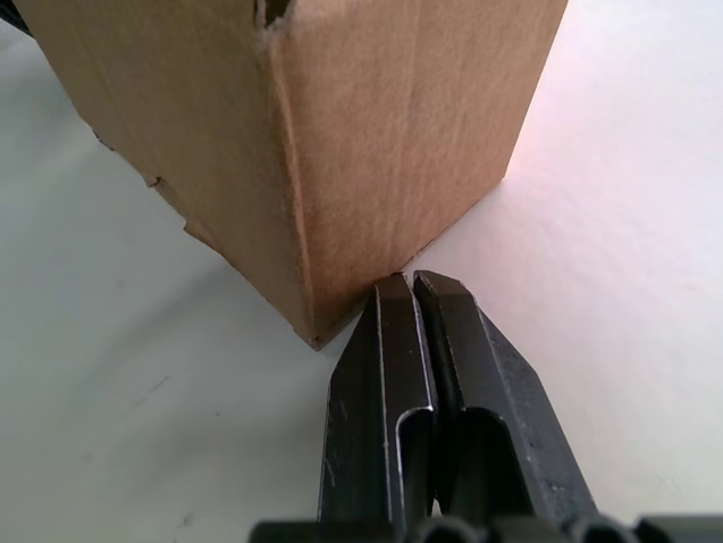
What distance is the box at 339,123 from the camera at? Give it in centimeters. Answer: Around 5.6 centimeters.
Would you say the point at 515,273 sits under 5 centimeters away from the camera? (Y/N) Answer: N.
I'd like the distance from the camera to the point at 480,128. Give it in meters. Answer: Around 0.087 meters.
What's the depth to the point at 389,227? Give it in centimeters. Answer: Around 8.3 centimeters.
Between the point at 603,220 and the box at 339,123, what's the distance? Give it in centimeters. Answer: Around 8.7 centimeters.
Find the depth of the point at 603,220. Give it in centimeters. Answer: Around 11.3 centimeters.
